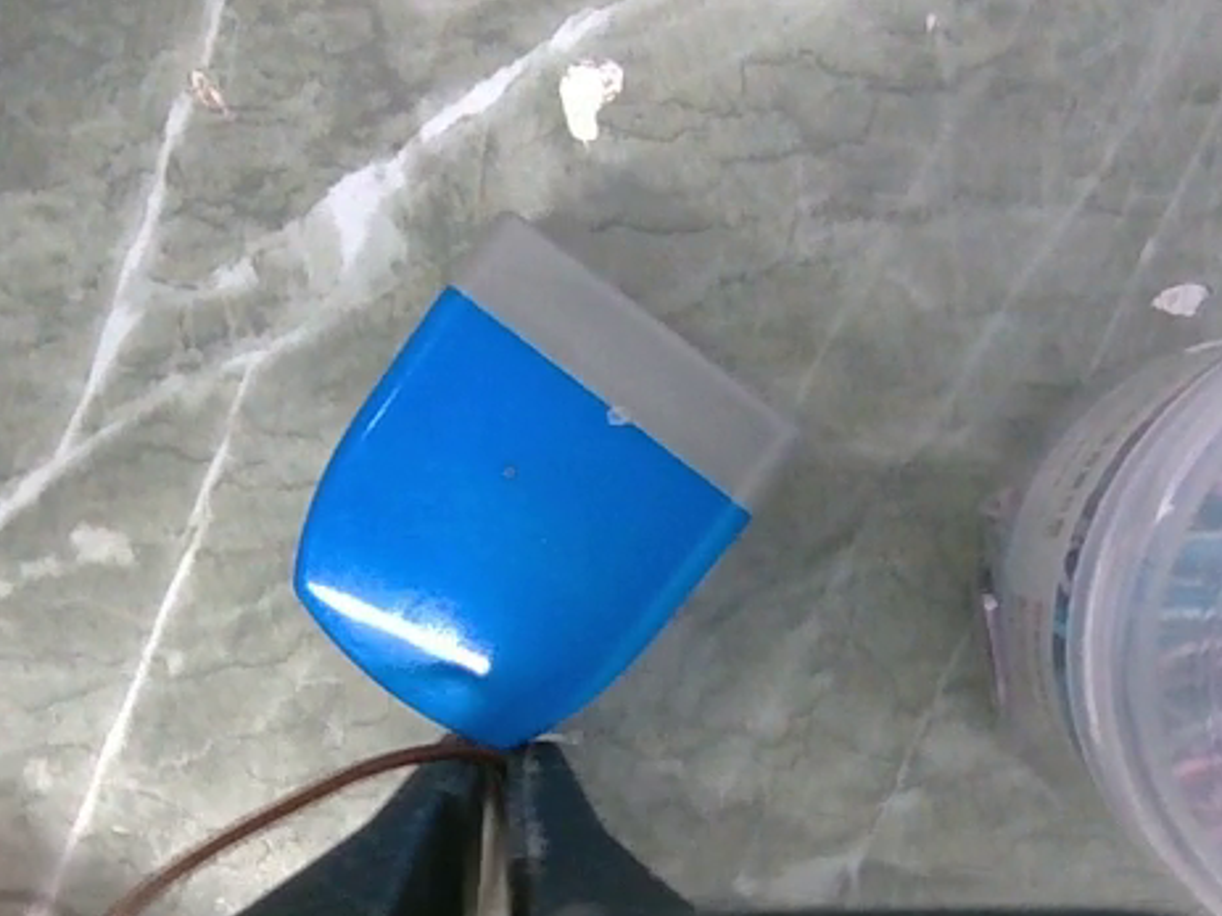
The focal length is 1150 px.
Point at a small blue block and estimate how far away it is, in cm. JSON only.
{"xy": [555, 463], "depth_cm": 12.7}
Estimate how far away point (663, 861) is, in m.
0.153
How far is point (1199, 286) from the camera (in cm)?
13.8
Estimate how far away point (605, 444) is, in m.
0.126
